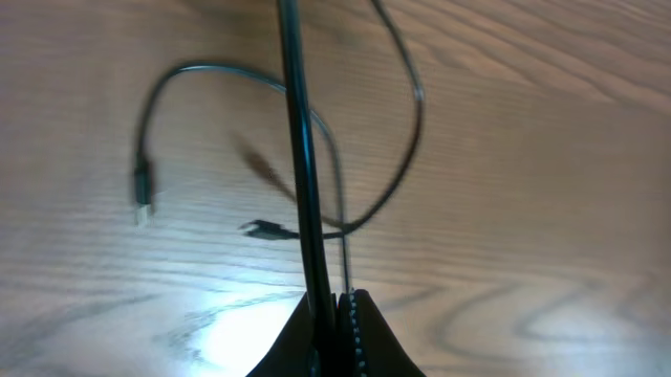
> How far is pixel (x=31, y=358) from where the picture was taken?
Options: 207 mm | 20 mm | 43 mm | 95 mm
207 mm
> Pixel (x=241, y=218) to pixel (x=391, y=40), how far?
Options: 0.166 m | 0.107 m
0.166 m
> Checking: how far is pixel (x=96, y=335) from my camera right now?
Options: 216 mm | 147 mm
216 mm
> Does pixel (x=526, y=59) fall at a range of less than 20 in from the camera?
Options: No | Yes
Yes
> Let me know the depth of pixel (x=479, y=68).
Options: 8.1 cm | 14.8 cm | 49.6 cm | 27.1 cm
27.1 cm
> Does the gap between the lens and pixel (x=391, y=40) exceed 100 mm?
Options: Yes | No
Yes
